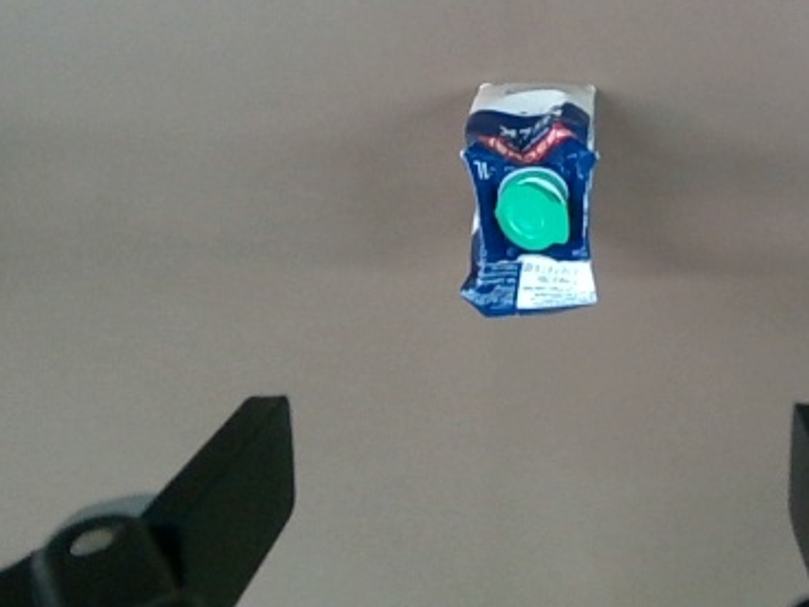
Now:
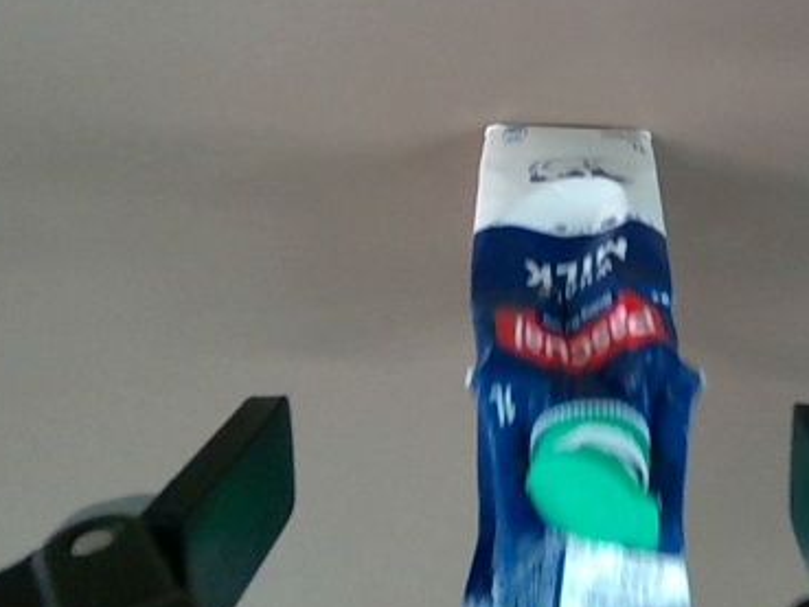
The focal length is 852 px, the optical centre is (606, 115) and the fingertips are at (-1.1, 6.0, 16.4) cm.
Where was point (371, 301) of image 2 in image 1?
[395, 221]
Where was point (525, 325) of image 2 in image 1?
[496, 141]
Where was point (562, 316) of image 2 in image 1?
[520, 146]
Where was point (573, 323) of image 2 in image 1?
[526, 147]
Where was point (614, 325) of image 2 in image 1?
[549, 138]
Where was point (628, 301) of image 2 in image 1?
[557, 126]
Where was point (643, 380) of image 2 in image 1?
[565, 163]
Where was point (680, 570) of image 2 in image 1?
[588, 272]
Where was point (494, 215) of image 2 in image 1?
[479, 109]
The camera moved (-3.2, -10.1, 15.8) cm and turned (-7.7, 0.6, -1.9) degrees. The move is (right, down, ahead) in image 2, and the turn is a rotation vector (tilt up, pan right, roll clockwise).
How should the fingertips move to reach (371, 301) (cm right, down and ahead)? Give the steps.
Same point in image 1: (395, 221)
Lens distortion: small
Corrected for the turn = (395, 221) rotated by (7.7, -0.6, 1.9) degrees = (386, 99)
Parallax in y = 99 - 301 = -202 px
Pixels from centre = 99 - 115 = -16 px
Depth = (focal length * move down - pixels from centre * move ahead) / parallax = (852 * (-10.1) - (-16) * 15.8) / (-202) = (-8605.2 - (-252.8)) / (-202) = -8352.4 / (-202) = 41.3 cm
Right of the camera = (x - centre x) * depth / focal length = (371 - 606) * 41.3 / 852 = -11.4 cm
Down from the camera = (y - centre y) * depth / focal length = (301 - 115) * 41.3 / 852 = 9.0 cm
Offset = (right, down, depth) - fingertips = (-11.4, 9.0, 41.3) - (-1.1, 6.0, 16.4) = (-10.3, 3.0, 24.9) cm
Would closing now pinch that exact spot? no
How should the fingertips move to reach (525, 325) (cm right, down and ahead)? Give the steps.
Same point in image 1: (496, 141)
Lens distortion: small
Corrected for the turn = (496, 141) rotated by (7.7, -0.6, 1.9) degrees = (487, 22)
Parallax in y = 22 - 325 = -303 px
Pixels from centre = 22 - 115 = -93 px
Depth = (focal length * move down - pixels from centre * move ahead) / parallax = (852 * (-10.1) - (-93) * 15.8) / (-303) = (-8605.2 - (-1469.4)) / (-303) = -7135.8 / (-303) = 23.6 cm
Right of the camera = (x - centre x) * depth / focal length = (525 - 606) * 23.6 / 852 = -2.2 cm
Down from the camera = (y - centre y) * depth / focal length = (325 - 115) * 23.6 / 852 = 5.8 cm
Offset = (right, down, depth) - fingertips = (-2.2, 5.8, 23.6) - (-1.1, 6.0, 16.4) = (-1.1, -0.2, 7.2) cm
Would closing now pinch that exact spot? no
